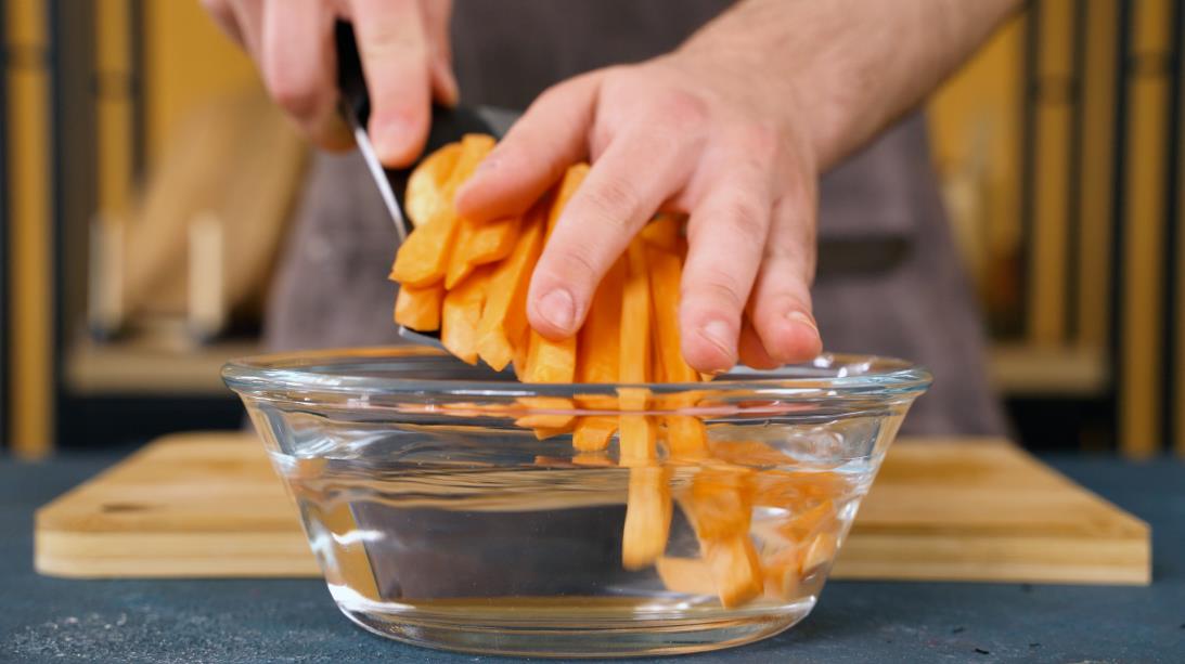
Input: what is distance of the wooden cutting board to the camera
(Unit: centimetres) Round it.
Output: 73
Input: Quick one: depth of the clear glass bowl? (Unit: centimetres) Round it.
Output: 56
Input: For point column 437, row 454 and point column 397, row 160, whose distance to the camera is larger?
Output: point column 397, row 160
